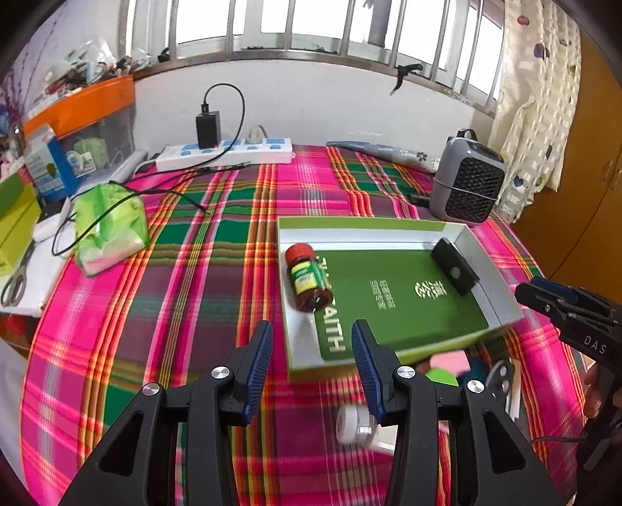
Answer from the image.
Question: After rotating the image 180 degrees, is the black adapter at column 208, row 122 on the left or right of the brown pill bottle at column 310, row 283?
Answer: right

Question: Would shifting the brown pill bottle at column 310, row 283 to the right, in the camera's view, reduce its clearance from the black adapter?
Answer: no

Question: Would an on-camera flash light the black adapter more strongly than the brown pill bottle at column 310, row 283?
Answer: no

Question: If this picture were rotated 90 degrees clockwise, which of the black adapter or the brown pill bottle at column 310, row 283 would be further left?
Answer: the brown pill bottle

